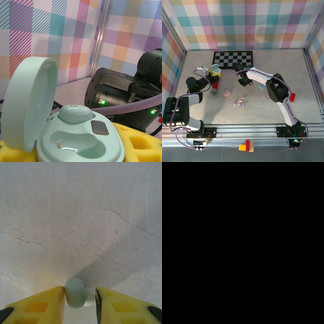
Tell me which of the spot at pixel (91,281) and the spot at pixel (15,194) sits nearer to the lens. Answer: Closer: the spot at pixel (15,194)
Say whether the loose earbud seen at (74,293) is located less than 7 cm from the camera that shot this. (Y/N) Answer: N
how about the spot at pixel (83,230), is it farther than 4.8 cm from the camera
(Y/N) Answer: Y
